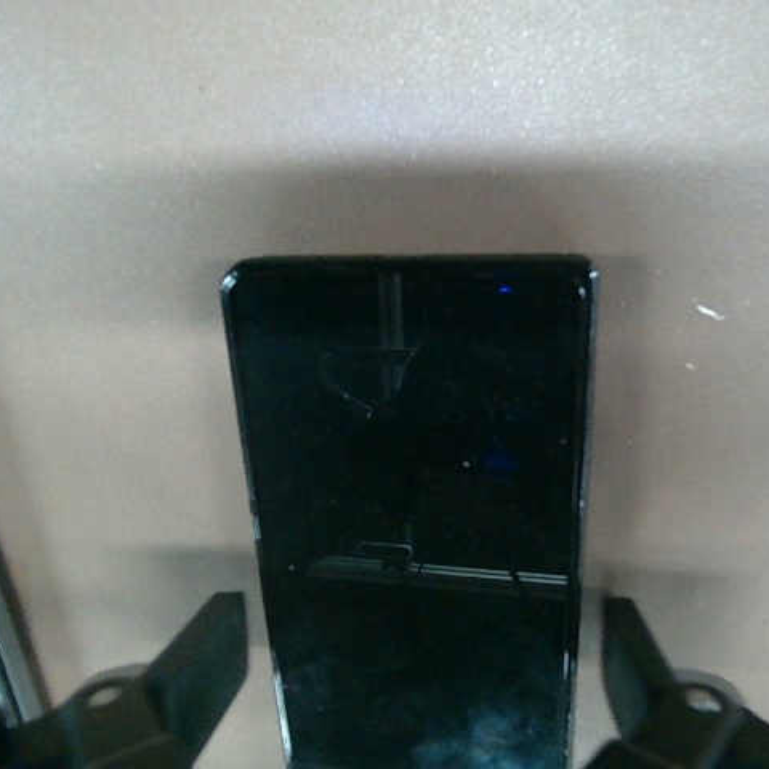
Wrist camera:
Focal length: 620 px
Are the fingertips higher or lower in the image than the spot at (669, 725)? higher
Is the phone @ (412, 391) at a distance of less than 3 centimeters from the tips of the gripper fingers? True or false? false
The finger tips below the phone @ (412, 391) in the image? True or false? true
